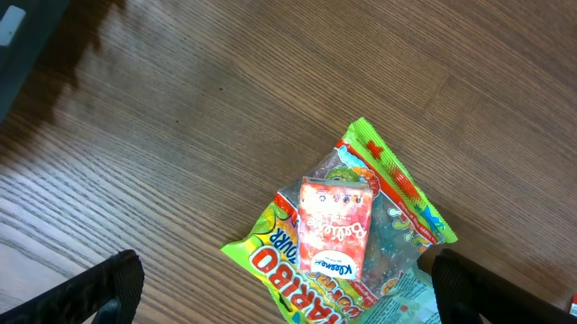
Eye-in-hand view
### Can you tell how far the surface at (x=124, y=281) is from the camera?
86 millimeters

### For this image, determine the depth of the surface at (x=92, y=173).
248 millimeters

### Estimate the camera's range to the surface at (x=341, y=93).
252 millimeters

